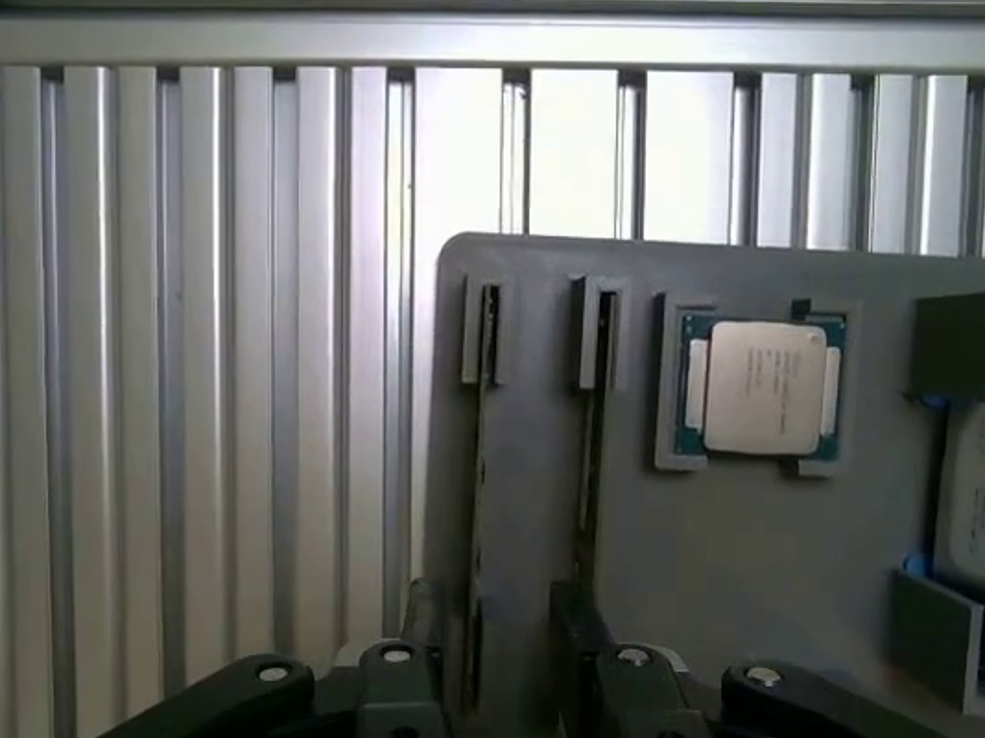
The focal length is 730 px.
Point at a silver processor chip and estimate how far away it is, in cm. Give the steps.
Pixel: (766, 368)
Edge pixels: (760, 452), (770, 323)
Apparent size = √((770 - 760)² + (452 - 323)²) = 129 px
Physical size ≈ 4.1 cm
Depth = focal length · physical size / apparent size = 730 · 4.1 / 129 = 23.2 cm
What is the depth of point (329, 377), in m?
0.25
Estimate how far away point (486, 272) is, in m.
0.24
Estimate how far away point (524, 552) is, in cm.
24.8
